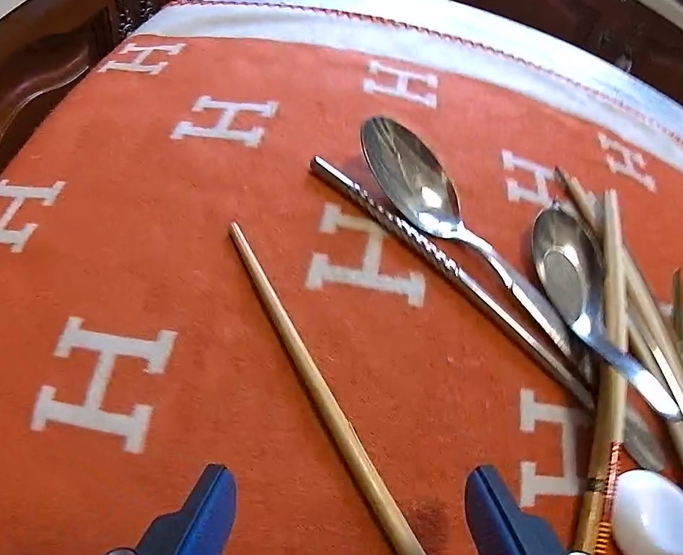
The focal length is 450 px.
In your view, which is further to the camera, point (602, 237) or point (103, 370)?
point (602, 237)

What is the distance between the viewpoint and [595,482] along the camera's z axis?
131 mm

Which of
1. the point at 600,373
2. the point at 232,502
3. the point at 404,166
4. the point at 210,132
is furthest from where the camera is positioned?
the point at 210,132

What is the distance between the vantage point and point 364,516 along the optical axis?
0.123 m

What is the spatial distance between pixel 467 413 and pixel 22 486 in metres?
0.159

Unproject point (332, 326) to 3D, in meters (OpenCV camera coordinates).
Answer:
(-0.003, 0.018, 0.160)

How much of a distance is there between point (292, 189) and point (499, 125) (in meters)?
0.148

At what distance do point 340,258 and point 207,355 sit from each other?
2.55 inches

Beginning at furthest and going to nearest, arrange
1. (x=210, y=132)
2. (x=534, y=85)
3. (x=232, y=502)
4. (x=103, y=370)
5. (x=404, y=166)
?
(x=534, y=85) > (x=210, y=132) > (x=404, y=166) > (x=103, y=370) > (x=232, y=502)

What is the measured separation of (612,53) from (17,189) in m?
0.968

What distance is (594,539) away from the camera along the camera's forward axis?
0.118 meters

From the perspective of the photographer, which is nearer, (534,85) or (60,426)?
(60,426)

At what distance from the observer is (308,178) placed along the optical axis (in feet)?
0.668

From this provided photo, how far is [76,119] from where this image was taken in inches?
8.47

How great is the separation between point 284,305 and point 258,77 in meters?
0.165

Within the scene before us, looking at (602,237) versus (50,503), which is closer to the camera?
(50,503)

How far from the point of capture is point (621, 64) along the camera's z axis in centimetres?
71.3

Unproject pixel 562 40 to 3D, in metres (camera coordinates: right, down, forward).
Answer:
(0.422, -0.491, 0.717)

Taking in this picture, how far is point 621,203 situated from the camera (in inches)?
9.63

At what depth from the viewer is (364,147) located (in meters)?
0.191

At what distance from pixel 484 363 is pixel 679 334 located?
5.04 inches

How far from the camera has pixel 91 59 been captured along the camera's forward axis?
361 millimetres

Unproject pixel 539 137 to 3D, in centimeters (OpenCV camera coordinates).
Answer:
(12.8, -9.7, 26.5)
